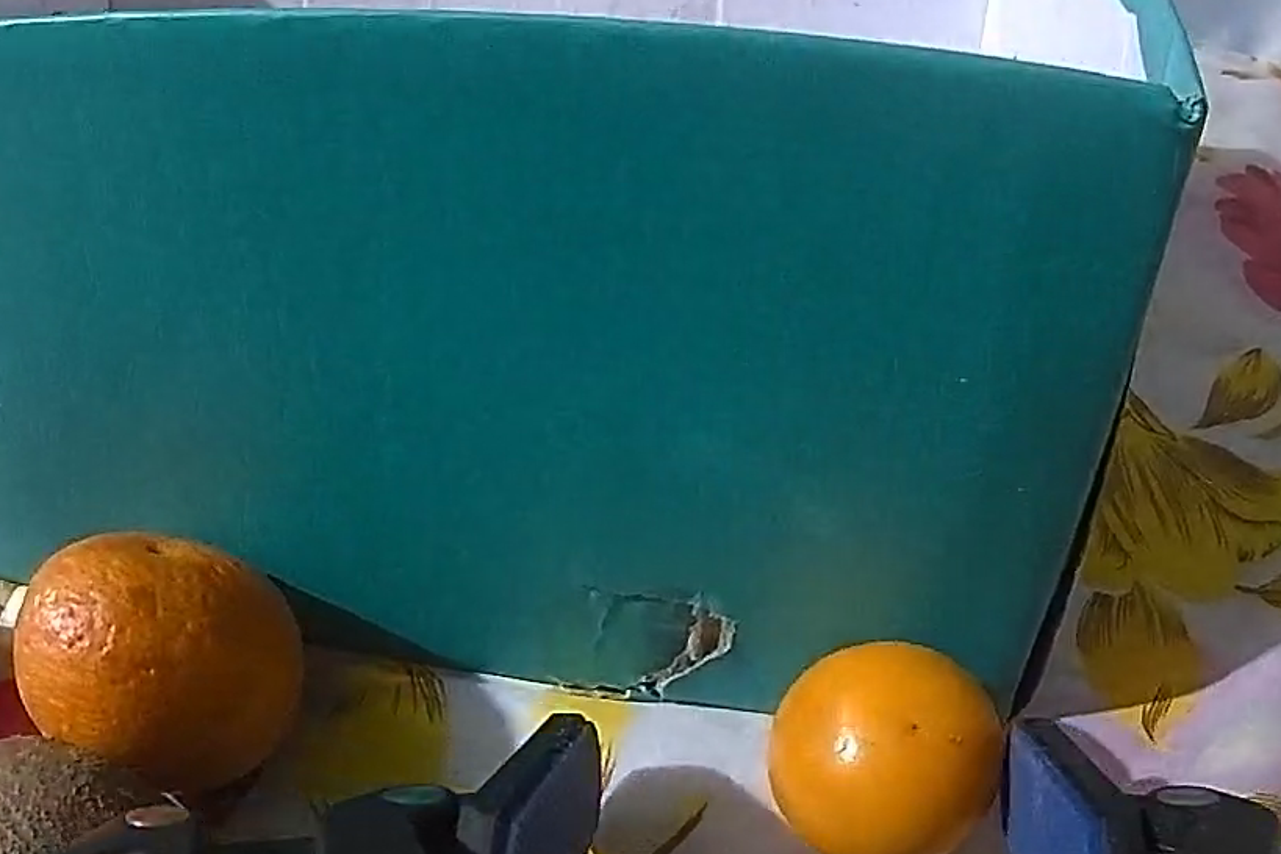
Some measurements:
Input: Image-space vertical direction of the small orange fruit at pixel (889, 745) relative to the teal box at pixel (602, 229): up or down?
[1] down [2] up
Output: [1]
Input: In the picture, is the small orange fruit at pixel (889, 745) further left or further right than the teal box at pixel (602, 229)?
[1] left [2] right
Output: [2]
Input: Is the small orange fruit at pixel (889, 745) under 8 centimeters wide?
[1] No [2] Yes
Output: [2]
